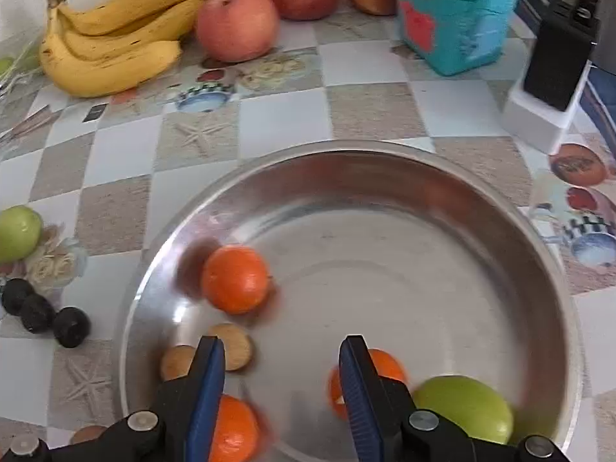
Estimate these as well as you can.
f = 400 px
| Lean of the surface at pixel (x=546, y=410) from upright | 27° |
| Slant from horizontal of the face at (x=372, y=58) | 0° |
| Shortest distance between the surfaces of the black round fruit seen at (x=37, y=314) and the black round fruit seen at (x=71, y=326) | 1.3 centimeters |
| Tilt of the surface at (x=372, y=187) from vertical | 34° |
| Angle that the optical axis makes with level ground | 61° |
